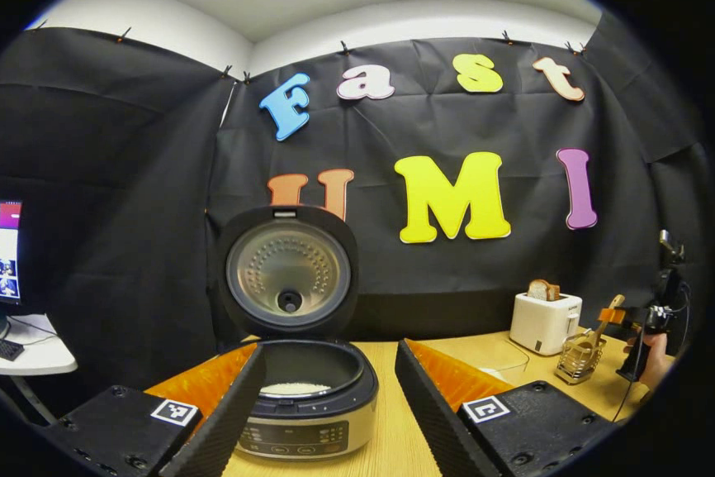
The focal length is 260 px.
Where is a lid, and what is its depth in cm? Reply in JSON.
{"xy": [286, 260], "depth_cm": 40.1}
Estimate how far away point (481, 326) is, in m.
0.682
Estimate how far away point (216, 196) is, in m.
0.968
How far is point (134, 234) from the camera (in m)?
0.731
